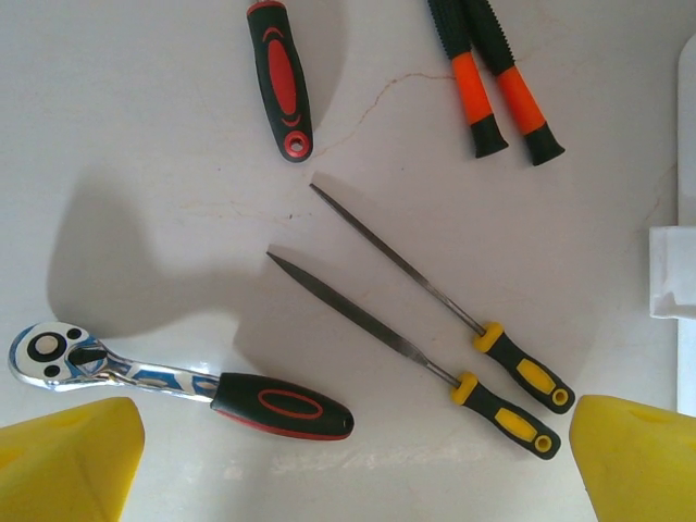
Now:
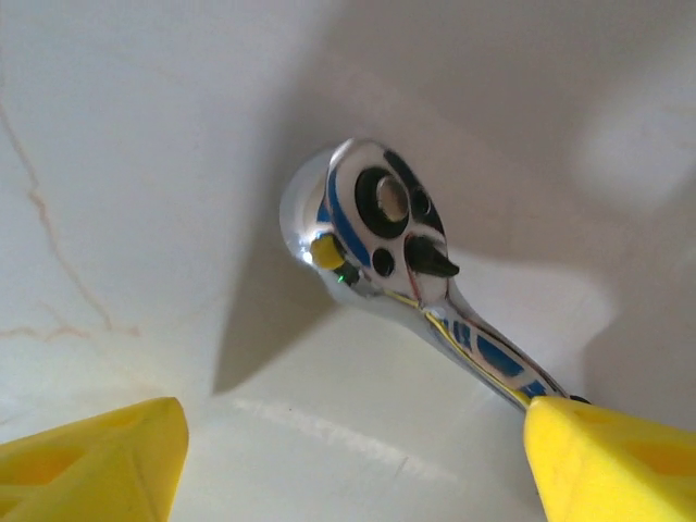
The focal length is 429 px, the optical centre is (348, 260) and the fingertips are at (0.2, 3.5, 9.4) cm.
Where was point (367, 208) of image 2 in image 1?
[34, 354]
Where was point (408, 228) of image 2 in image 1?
[68, 349]
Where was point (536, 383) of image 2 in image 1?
[196, 377]
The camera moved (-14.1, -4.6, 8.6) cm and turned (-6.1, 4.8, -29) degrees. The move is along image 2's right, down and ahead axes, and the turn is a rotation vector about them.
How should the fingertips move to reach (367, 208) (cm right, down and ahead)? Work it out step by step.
Match in image 1: (34, 354)
Lens distortion: small
Corrected for the turn = (34, 354) rotated by (6.1, -4.8, 29) degrees = (-20, 130)
Shift in x = -20 - 367 = -387 px
Pixels from centre = -20 - 348 = -368 px
Depth = (focal length * move right - pixels from centre * move ahead) / shift = (429 * (-14.1) - (-368) * 8.6) / (-387) = (-6048.9 - (-3164.8)) / (-387) = -2884.1 / (-387) = 7.5 cm
Right of the camera = (x - centre x) * depth / focal length = (367 - 348) * 7.5 / 429 = 0.3 cm
Down from the camera = (y - centre y) * depth / focal length = (208 - 260) * 7.5 / 429 = -0.9 cm
From the fingertips = (right, down, depth) - fingertips = (0.3, -0.9, 7.5) - (0.2, 3.5, 9.4) = (0.1, -4.4, -1.9) cm
Would the fingertips close on that exact spot? no
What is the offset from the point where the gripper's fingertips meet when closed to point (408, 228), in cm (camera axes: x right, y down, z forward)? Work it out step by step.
Match in image 1: (68, 349)
Lens distortion: small
Corrected for the turn = (68, 349) rotated by (6.1, -4.8, 29) degrees = (17, 144)
Shift in x = 17 - 408 = -391 px
Pixels from centre = 17 - 348 = -331 px
Depth = (focal length * move right - pixels from centre * move ahead) / shift = (429 * (-14.1) - (-331) * 8.6) / (-391) = (-6048.9 - (-2846.6)) / (-391) = -3202.3 / (-391) = 8.2 cm
Right of the camera = (x - centre x) * depth / focal length = (408 - 348) * 8.2 / 429 = 1.1 cm
Down from the camera = (y - centre y) * depth / focal length = (228 - 260) * 8.2 / 429 = -0.6 cm
From the fingertips = (right, down, depth) - fingertips = (1.1, -0.6, 8.2) - (0.2, 3.5, 9.4) = (0.9, -4.1, -1.2) cm
Would the fingertips close on that exact spot? no
